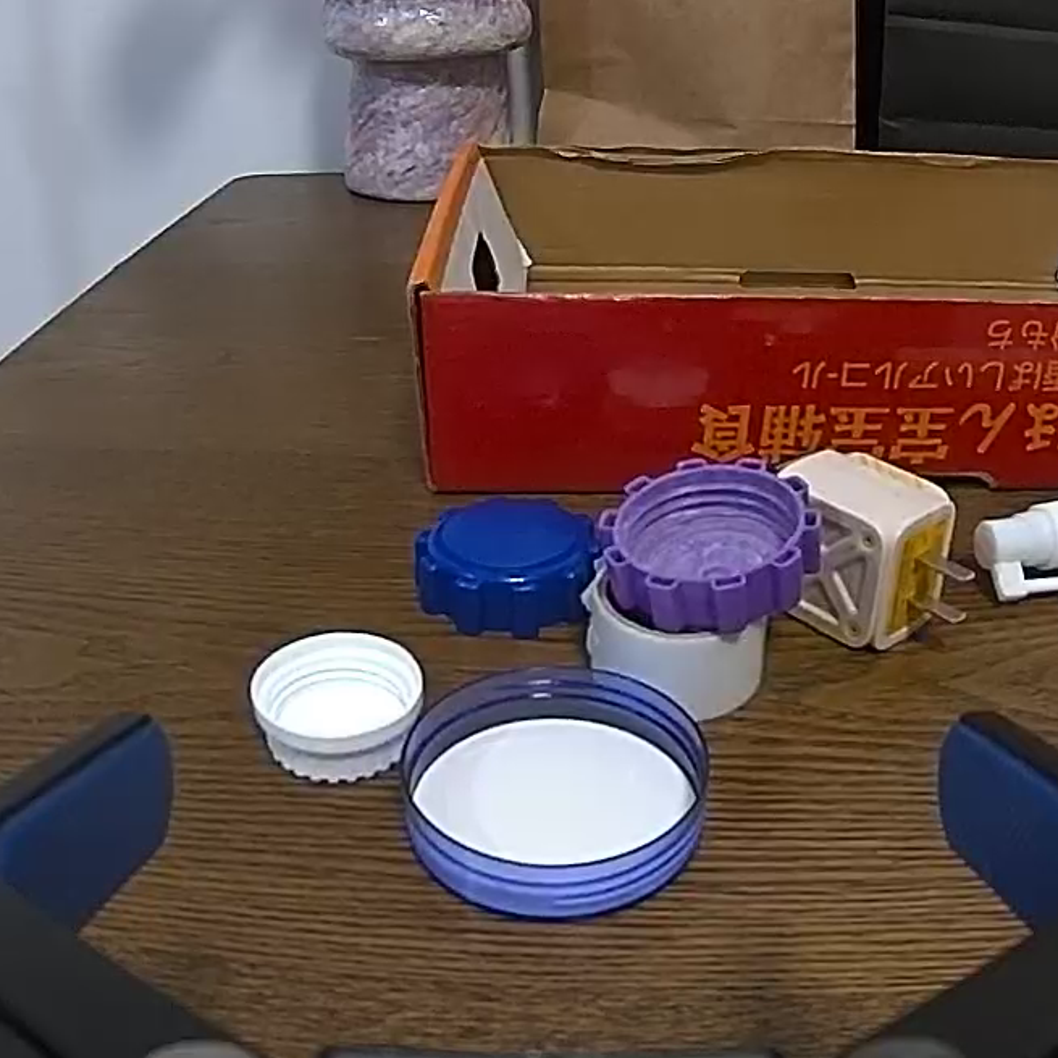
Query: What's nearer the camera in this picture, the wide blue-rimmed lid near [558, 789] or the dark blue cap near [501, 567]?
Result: The wide blue-rimmed lid is the nearer one.
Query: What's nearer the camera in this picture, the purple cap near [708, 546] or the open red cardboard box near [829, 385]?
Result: The purple cap is the nearer one.
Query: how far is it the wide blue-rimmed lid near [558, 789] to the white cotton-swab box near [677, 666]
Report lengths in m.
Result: ~0.04 meters
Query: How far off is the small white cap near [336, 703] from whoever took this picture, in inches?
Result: Roughly 11 inches from the viewpoint.
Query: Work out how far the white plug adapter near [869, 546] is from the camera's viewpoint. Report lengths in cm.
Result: 31 centimeters from the camera.
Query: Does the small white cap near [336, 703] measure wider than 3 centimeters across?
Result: Yes
